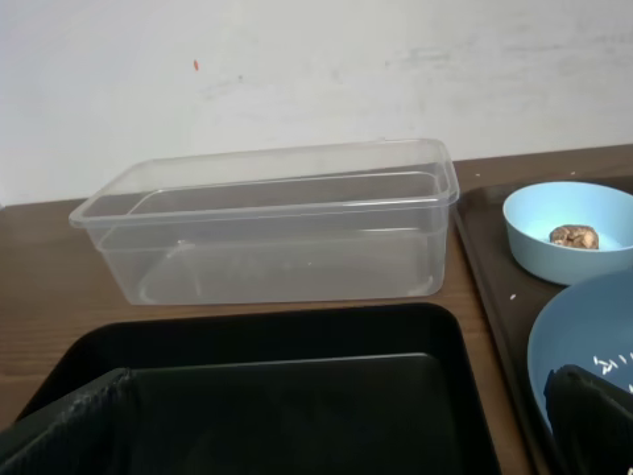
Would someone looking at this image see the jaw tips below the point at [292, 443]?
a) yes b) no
b)
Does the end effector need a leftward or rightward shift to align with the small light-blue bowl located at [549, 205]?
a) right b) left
a)
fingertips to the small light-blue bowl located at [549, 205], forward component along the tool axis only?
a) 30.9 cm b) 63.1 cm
a)
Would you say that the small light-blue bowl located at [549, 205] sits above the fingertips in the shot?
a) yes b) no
a)
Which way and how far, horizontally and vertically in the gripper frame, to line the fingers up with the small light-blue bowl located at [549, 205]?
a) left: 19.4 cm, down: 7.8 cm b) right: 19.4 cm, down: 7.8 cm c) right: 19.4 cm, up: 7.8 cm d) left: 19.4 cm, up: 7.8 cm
b)
